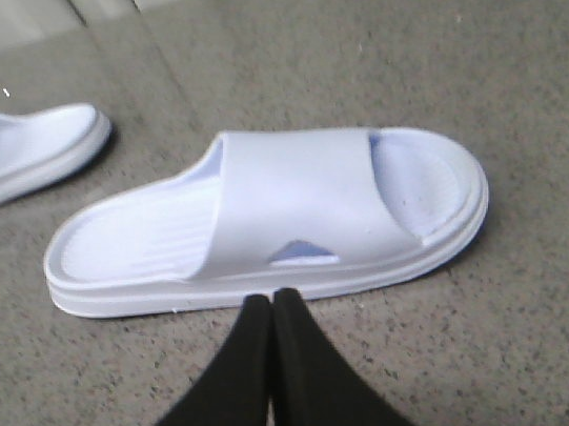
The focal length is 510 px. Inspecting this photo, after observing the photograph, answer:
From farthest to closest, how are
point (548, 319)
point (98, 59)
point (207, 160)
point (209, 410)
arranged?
point (98, 59)
point (207, 160)
point (548, 319)
point (209, 410)

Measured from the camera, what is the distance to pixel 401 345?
0.746 ft

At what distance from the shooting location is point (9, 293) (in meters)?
0.329

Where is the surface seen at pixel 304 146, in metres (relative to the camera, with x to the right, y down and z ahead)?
(0.010, -0.033, 0.258)

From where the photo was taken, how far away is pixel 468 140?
0.292 metres

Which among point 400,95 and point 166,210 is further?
point 400,95

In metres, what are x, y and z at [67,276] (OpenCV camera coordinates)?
(-0.120, 0.035, 0.285)

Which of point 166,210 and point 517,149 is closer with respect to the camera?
point 517,149

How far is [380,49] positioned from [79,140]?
231 mm

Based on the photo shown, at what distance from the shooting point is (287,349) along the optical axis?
3.49 inches

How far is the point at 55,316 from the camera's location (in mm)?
305

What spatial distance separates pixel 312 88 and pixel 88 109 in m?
0.176

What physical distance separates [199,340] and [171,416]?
197 mm

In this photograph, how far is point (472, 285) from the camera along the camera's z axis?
235mm

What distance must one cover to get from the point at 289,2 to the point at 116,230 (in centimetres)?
28.8

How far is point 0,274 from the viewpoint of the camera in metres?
0.343

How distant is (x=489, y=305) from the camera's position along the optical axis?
0.226 metres

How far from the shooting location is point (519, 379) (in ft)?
0.669

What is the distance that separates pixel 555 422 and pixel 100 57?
50.4cm

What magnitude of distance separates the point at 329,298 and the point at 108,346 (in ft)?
0.398

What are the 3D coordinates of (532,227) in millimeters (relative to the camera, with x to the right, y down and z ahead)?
(115, 7, 244)

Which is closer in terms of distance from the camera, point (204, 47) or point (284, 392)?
point (284, 392)

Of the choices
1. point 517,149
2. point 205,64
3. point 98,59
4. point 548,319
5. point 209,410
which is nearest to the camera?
point 209,410
